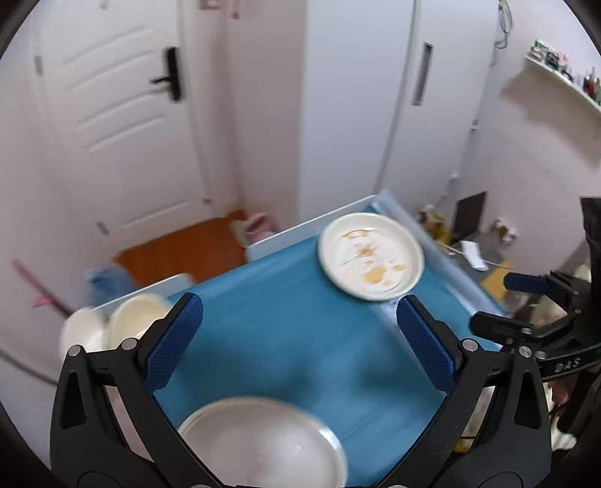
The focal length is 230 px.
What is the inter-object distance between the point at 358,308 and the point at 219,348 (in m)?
0.226

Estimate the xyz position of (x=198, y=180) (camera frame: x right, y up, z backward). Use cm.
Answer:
(-53.1, 29.5, -109.6)

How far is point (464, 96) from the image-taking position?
0.582m

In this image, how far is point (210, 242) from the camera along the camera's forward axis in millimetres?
1361

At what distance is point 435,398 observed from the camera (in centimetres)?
23.7

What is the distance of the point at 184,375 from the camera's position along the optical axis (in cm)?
25.6

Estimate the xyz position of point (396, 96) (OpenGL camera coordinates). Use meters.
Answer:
(0.243, 0.352, -0.460)

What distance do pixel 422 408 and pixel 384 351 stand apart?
0.118 m

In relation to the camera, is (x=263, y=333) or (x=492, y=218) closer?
(x=263, y=333)

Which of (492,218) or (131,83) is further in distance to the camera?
(492,218)

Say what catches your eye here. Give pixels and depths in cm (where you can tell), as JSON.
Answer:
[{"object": "white bowl", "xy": [81, 330]}, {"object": "blue-clothed table", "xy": [286, 338], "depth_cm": 31.3}, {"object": "patterned plate", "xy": [370, 255], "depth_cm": 40.0}]

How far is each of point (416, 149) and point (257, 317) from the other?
69.8 centimetres

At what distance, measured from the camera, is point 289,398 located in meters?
0.252

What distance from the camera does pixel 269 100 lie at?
1.525 feet

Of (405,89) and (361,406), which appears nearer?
(361,406)

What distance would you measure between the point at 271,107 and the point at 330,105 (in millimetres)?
150

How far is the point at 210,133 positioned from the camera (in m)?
0.952

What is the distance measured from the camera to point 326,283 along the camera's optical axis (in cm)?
37.9
